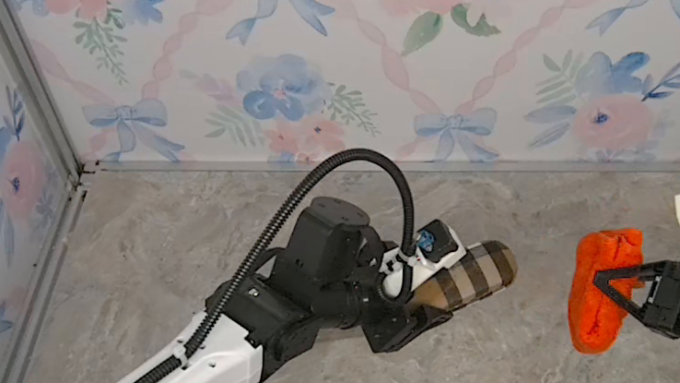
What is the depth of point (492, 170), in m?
1.248
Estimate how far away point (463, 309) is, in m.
0.764
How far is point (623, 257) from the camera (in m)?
0.682
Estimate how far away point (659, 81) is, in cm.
113.8
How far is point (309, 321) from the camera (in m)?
0.595
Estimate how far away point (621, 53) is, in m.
1.103
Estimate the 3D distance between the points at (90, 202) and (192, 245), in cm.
22.2
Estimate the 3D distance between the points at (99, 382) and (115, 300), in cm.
13.9
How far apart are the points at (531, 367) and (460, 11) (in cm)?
54.0
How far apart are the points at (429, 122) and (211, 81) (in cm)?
37.7
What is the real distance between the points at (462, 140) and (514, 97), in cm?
12.5
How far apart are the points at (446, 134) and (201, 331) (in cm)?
79.7
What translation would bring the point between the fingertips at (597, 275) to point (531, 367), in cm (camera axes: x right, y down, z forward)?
0.3, 14.8, 28.9
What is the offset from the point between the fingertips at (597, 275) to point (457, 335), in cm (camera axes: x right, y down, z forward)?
-9.8, 10.6, 32.0
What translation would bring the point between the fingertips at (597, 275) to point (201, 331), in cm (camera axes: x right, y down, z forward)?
-36.3, 3.3, -17.7
